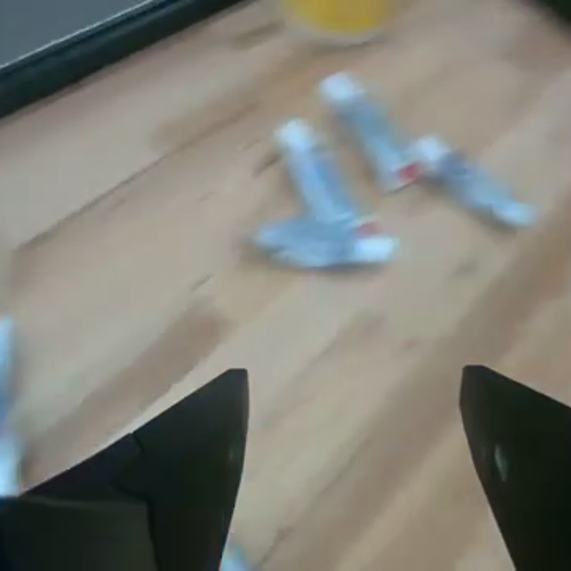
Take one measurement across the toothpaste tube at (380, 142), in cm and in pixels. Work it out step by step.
True span ≈ 10.0 cm
Endpoints: (337, 75), (407, 185)
Span in pixels = √((407 - 337)² + (185 - 75)²) = 130 px
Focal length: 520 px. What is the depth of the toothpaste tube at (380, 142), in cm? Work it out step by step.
Distance = focal length · true span / span in pixels = 520 · 10.0 / 130 = 40.0 cm
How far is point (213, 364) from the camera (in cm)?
29.8
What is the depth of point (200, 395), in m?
0.089
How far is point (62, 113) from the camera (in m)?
0.364
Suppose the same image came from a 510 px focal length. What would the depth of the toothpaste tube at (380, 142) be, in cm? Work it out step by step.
Distance = focal length · true span / span in pixels = 510 · 10.0 / 130 = 39.2 cm
